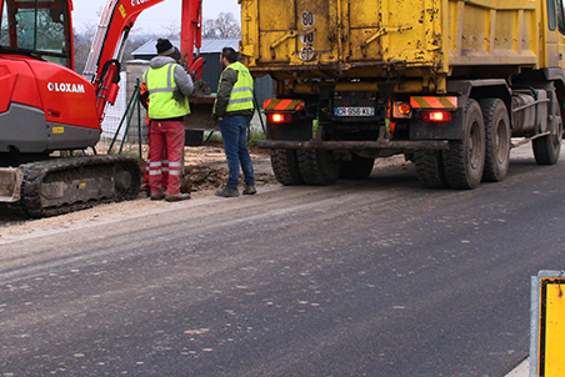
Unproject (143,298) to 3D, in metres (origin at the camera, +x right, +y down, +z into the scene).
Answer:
(-0.96, 0.77, 6.43)

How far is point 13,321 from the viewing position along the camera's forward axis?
5.90 meters

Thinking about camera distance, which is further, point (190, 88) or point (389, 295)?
point (190, 88)

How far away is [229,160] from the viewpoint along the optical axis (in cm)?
1166

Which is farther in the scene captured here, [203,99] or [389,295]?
[203,99]

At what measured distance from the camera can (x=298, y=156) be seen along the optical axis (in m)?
12.6

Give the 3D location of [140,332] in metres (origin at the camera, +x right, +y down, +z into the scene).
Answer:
(-0.86, 0.88, 5.63)

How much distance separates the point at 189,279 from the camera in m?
7.01

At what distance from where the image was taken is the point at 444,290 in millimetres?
6651

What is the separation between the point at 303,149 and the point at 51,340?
693 cm

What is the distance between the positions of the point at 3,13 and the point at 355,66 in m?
4.04

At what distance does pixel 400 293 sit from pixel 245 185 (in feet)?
18.2

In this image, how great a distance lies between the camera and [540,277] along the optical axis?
3.54 meters

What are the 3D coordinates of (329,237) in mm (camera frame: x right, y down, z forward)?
(441, 464, 8639)

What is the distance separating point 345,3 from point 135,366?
703 cm

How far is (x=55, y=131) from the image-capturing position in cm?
1052

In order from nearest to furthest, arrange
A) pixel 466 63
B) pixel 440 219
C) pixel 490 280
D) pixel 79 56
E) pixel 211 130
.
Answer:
pixel 490 280 → pixel 440 219 → pixel 466 63 → pixel 211 130 → pixel 79 56

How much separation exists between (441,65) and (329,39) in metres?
1.43

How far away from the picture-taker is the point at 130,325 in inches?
228

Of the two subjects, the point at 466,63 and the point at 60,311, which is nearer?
the point at 60,311

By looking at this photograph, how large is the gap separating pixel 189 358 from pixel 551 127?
11425 millimetres

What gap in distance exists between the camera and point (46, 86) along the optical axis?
409 inches

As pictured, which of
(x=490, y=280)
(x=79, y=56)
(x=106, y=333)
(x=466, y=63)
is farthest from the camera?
(x=79, y=56)
